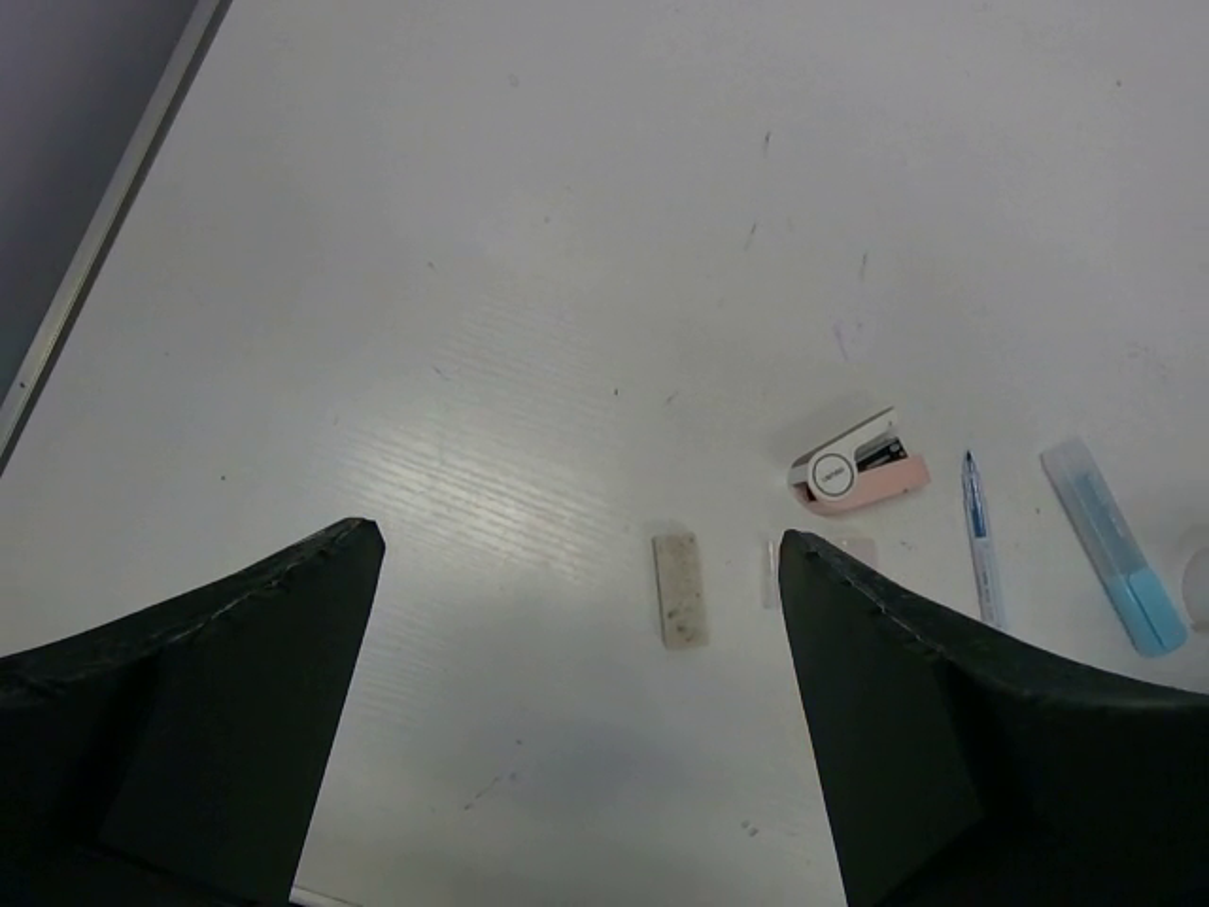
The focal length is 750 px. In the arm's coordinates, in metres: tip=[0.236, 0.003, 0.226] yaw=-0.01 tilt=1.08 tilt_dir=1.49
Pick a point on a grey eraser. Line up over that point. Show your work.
Grey eraser: at (677, 562)
Going straight down, the gripper lands at: (538, 581)
Gap right in the image ≈ 0.066 m
Gap up in the image ≈ 0.009 m
Image right, in the arm's axes = (cos(yaw), sin(yaw)) = (cos(-0.01), sin(-0.01)) = (1.000, -0.010)
Image up, in the arm's axes = (-sin(yaw), cos(yaw)) = (0.010, 1.000)
Move = gap right × image right + gap up × image up = 0.066 × (1.000, -0.010) + 0.009 × (0.010, 1.000) = (0.066, 0.008) m
Target = tip + move = (0.236, 0.003) + (0.066, 0.008) = (0.302, 0.011) m
Length of the move = √(0.066² + 0.008²) = 0.066 m
Already lined up (within 0.02 m)? 0.066 ≥ 0.02, so no
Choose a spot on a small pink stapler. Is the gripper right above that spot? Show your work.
Small pink stapler: at (862, 467)
Going straight down, the gripper lands at: (538, 581)
Gap right in the image ≈ 0.156 m
Gap up in the image ≈ 0.056 m
Image right, in the arm's axes = (cos(yaw), sin(yaw)) = (cos(-0.01), sin(-0.01)) = (1.000, -0.010)
Image up, in the arm's axes = (-sin(yaw), cos(yaw)) = (0.010, 1.000)
Move = gap right × image right + gap up × image up = 0.156 × (1.000, -0.010) + 0.056 × (0.010, 1.000) = (0.157, 0.054) m
Target = tip + move = (0.236, 0.003) + (0.157, 0.054) = (0.393, 0.057) m
Length of the move = √(0.157² + 0.054²) = 0.166 m
Lined up (within 0.02 m)? 0.166 ≥ 0.02, so no
